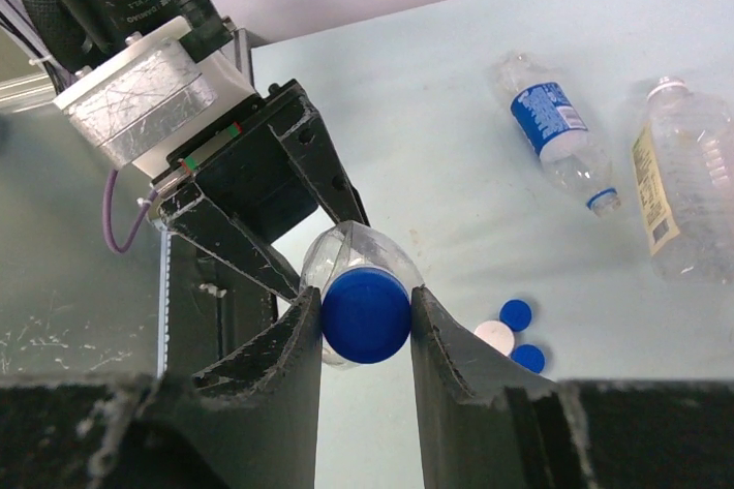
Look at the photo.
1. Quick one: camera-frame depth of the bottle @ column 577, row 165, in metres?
0.465 metres
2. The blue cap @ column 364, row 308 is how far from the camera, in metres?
0.134 metres
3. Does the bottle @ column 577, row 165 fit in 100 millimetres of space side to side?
yes
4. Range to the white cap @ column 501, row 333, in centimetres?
43.2 centimetres
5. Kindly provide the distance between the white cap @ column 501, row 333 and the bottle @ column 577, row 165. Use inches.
7.6 inches
